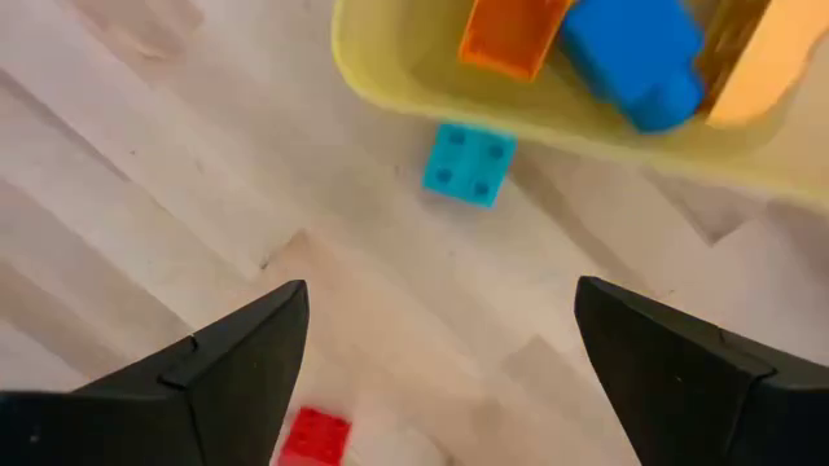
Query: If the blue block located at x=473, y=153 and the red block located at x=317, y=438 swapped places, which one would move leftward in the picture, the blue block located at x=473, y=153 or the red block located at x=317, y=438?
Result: the blue block
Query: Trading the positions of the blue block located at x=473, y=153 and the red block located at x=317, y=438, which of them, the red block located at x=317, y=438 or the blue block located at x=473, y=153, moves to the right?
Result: the red block
